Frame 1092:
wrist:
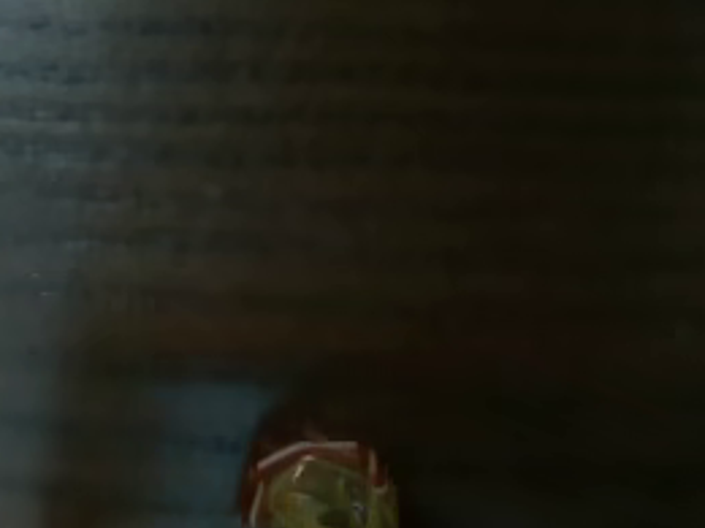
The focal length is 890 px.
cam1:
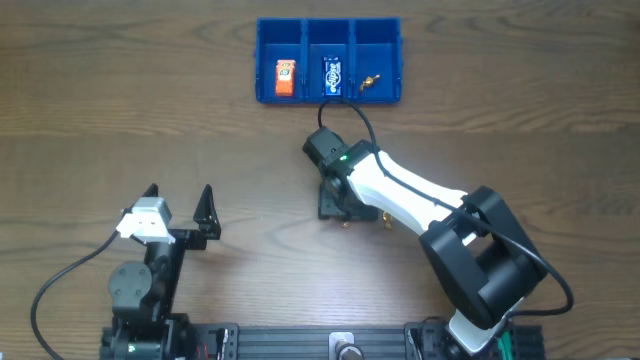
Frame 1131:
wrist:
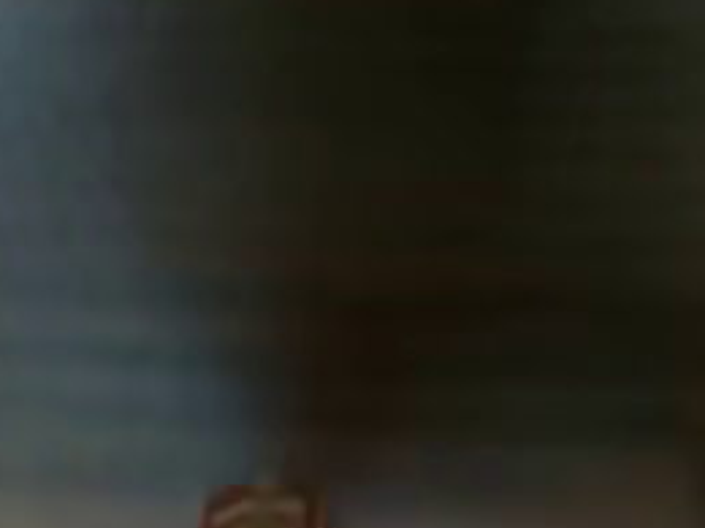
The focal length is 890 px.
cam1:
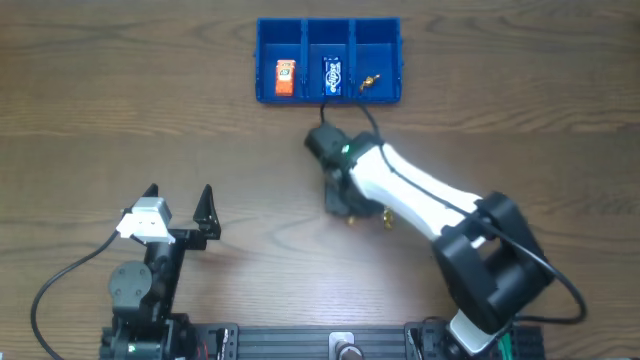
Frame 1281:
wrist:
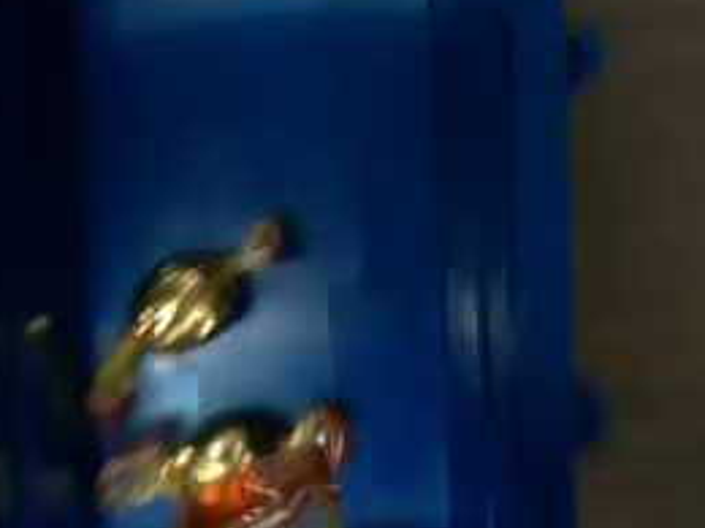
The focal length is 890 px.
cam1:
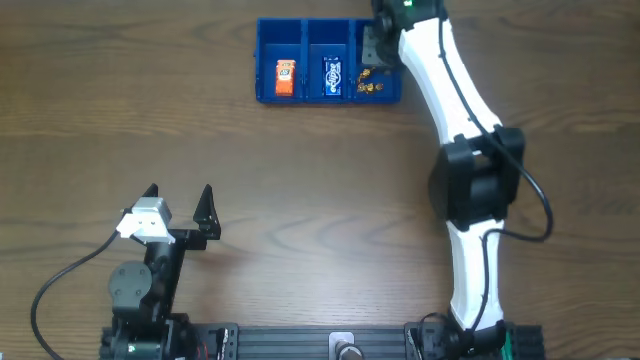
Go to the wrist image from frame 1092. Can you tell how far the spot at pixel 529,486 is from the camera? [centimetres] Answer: 9 cm from the camera.
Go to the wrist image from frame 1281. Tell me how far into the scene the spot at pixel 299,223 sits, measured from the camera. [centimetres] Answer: Maybe 20 cm.
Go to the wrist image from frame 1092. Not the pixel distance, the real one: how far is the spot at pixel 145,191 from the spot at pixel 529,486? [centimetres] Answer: Straight line: 5 cm.
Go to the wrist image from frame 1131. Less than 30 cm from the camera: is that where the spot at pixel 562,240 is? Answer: yes
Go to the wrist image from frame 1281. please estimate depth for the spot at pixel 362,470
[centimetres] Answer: The depth is 20 cm.
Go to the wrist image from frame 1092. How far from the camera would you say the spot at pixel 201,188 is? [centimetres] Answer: About 8 cm.
